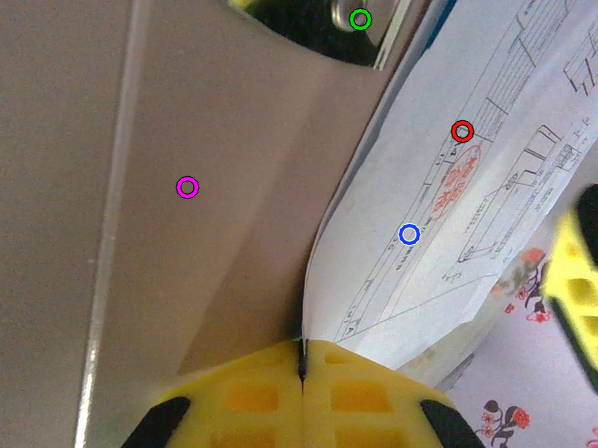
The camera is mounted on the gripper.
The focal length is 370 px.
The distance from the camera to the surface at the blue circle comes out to 0.11 m.
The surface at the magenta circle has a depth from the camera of 0.05 m.
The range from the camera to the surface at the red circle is 0.09 m.
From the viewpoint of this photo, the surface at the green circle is 0.05 m away.
